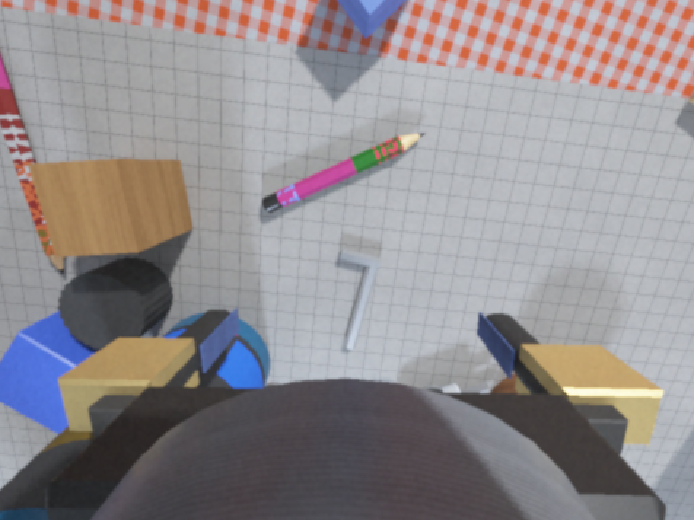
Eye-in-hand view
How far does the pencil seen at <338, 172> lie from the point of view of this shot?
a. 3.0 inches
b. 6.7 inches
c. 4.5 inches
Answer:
b. 6.7 inches
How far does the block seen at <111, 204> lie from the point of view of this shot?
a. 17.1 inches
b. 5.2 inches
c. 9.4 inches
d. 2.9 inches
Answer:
b. 5.2 inches
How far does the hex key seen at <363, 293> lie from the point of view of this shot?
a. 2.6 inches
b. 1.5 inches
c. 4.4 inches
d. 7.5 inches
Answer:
d. 7.5 inches
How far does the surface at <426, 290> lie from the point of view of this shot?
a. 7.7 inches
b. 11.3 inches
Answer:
a. 7.7 inches
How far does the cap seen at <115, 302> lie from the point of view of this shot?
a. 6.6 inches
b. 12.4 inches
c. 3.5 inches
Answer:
a. 6.6 inches
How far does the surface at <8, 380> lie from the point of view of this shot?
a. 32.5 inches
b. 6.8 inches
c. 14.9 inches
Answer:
b. 6.8 inches
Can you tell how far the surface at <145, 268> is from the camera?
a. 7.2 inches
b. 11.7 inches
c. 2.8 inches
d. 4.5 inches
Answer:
a. 7.2 inches
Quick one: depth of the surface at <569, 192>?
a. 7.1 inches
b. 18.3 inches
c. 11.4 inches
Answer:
a. 7.1 inches
